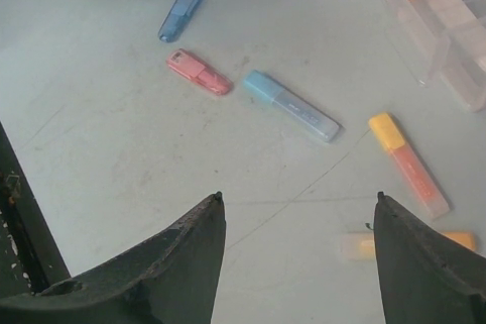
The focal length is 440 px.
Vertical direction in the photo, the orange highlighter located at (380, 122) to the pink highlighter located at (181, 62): up.
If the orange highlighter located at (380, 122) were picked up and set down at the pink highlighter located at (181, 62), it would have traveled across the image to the left.
